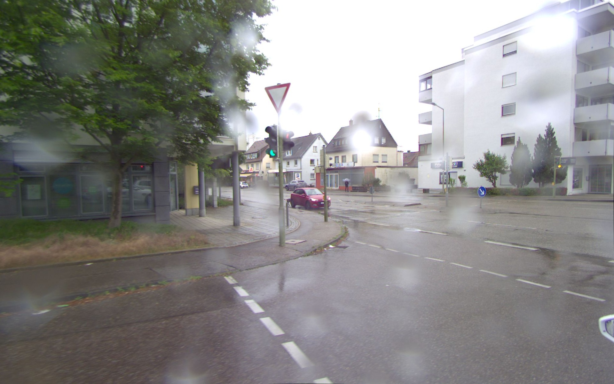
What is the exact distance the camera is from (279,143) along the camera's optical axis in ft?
27.7

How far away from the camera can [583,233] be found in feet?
33.1

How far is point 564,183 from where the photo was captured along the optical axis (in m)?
27.0

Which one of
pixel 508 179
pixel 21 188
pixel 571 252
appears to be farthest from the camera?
pixel 508 179

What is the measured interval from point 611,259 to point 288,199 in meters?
20.9

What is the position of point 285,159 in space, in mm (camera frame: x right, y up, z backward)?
(-5035, 7184, -66957)

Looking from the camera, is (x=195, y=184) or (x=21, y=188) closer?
(x=21, y=188)

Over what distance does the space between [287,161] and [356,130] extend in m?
20.5

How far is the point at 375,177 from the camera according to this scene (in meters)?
45.1

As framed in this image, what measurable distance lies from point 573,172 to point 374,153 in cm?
2527

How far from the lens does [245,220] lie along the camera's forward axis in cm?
1424

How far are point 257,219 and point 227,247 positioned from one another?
22.9 ft

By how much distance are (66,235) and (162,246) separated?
1795 millimetres

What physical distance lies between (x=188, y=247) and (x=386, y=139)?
155 ft

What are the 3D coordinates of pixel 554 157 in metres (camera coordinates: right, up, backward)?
(18.54, 2.66, -23.76)

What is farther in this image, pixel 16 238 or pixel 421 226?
pixel 421 226

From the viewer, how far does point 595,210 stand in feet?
51.1

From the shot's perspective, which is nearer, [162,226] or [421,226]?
[162,226]

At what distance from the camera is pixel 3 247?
5872mm

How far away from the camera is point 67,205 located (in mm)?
9984

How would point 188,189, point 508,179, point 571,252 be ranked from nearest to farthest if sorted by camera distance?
point 571,252 < point 188,189 < point 508,179

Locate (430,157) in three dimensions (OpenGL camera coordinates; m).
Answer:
(14.55, 4.19, -37.71)

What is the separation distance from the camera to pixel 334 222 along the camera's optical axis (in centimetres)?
1364
